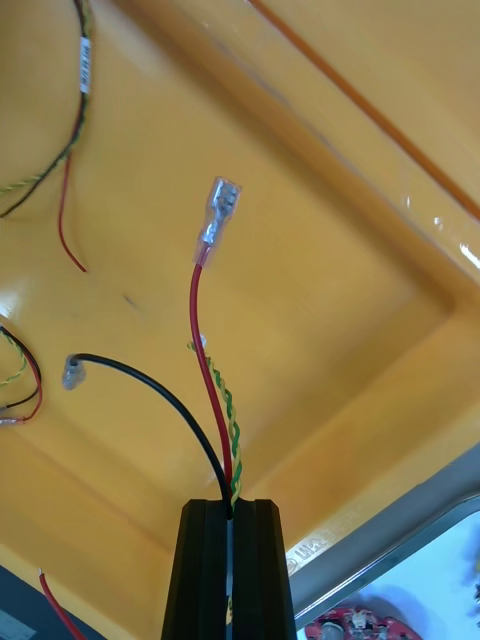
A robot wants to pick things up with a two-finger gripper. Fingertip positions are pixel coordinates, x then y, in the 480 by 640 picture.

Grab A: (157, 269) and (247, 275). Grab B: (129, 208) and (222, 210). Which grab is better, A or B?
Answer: A

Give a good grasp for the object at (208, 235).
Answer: [[175, 279], [227, 281]]

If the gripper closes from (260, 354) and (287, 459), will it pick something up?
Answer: No

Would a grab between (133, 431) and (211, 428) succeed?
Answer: No

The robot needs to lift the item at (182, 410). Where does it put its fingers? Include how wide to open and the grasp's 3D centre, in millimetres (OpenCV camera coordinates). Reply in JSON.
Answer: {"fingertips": [[151, 434], [242, 428]], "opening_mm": 44, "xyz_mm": [-17, 53, 186]}

